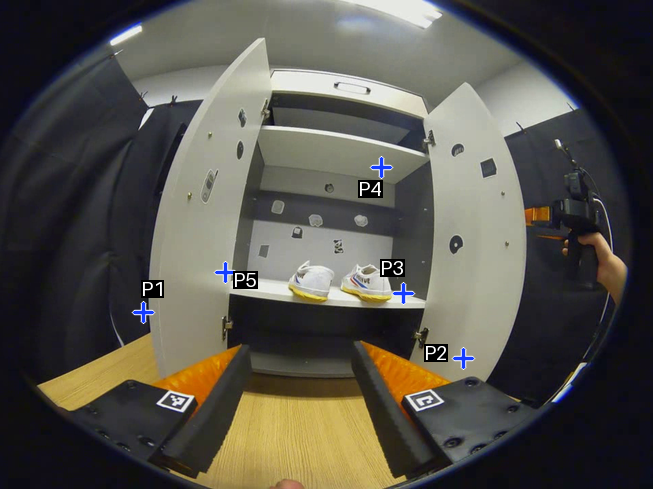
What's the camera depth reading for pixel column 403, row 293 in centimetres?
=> 60.2
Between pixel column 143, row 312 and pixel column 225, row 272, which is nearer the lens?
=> pixel column 225, row 272
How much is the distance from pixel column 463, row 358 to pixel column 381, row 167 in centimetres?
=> 62.4
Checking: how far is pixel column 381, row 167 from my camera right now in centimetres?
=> 63.9
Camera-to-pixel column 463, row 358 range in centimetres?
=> 29.5
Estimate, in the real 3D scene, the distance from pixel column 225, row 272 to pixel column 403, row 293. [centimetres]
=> 48.8
